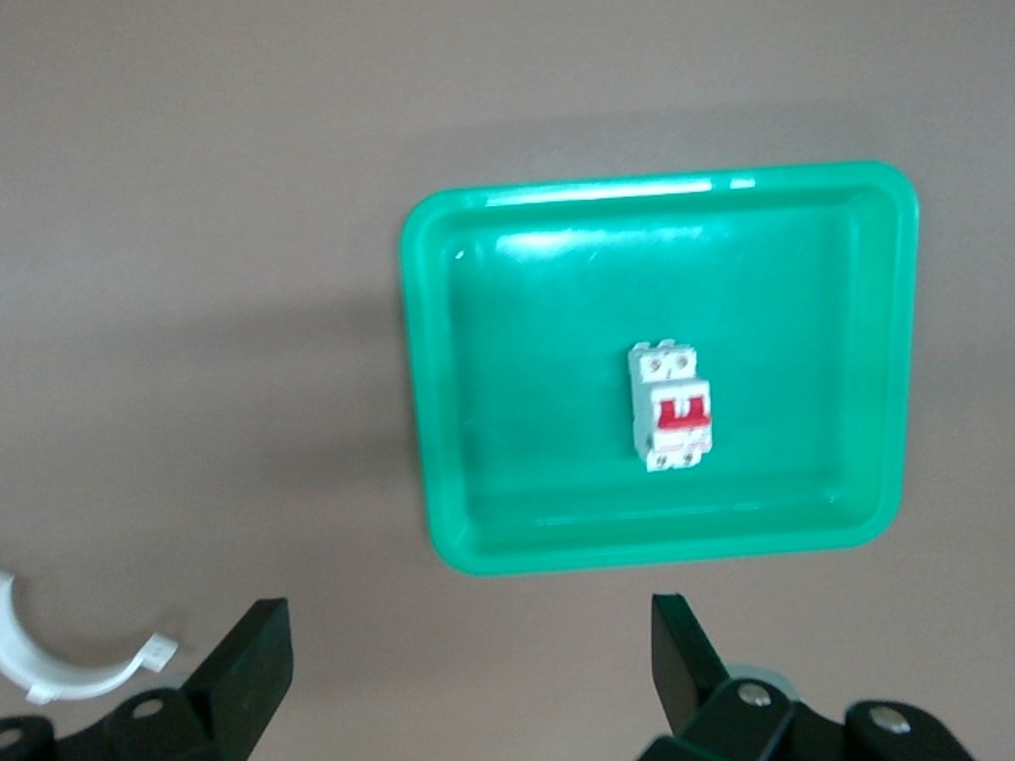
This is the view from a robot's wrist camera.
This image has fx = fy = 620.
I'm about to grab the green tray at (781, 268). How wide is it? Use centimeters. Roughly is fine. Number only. 33
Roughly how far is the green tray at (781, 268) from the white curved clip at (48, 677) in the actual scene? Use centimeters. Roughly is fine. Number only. 62
